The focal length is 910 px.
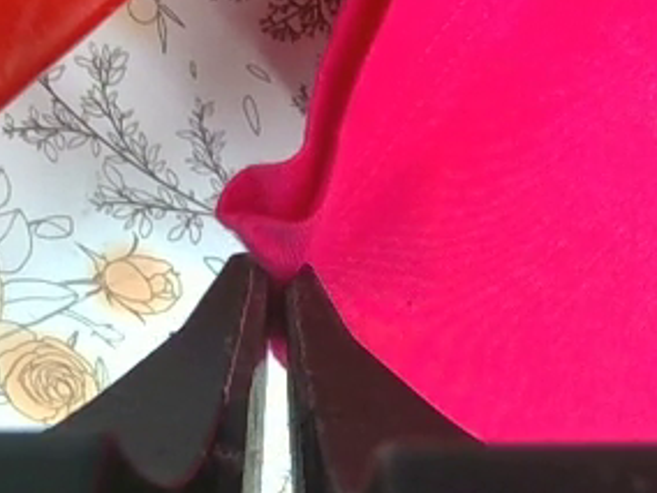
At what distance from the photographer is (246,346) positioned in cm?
11.4

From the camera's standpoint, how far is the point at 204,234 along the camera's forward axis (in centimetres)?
21.4

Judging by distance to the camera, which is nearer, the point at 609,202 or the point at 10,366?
the point at 609,202

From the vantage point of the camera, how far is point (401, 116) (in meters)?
0.195

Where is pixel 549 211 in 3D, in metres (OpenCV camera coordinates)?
(0.050, -0.008, 0.207)

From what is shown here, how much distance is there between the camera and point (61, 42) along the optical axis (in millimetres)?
116

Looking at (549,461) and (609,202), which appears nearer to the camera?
(549,461)

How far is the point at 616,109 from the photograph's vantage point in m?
0.200

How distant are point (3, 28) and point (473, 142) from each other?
0.114 meters

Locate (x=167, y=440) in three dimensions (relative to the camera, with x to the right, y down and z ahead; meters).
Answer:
(-0.014, 0.016, 0.078)

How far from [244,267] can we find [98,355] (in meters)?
0.105

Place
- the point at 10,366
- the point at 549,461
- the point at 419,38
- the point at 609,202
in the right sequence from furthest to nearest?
the point at 10,366, the point at 609,202, the point at 419,38, the point at 549,461

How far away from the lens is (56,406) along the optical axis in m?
0.237

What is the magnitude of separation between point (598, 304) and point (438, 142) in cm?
5.5

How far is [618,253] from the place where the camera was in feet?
0.695

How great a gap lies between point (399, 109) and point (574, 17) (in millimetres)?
42

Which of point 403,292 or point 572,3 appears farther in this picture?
point 403,292

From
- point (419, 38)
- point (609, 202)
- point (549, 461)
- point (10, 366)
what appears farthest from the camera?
point (10, 366)

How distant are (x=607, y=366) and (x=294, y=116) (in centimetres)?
9.5

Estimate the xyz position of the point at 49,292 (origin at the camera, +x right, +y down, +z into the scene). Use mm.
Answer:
(-69, 11, 223)

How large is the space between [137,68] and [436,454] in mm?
171

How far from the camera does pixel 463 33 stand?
190mm

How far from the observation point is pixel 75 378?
0.766ft
